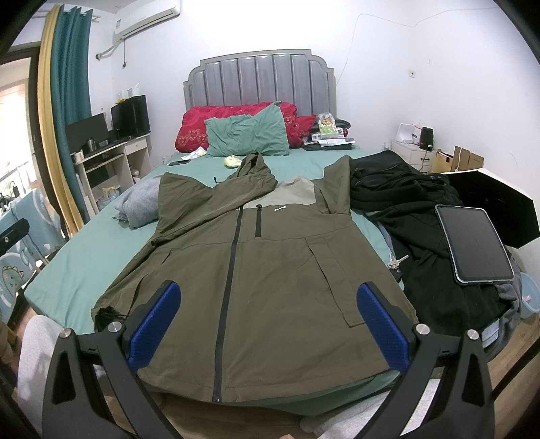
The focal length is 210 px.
The folded grey garment near (138, 202) or the point at (180, 245), which one's closer?
the point at (180, 245)
Tell me the distance from the camera to the green bed near (90, 246). Use centimeters. Round it.
54 cm
distance camera the olive-green hooded jacket near (270, 270)
Use centimeters. Round it.
42 cm
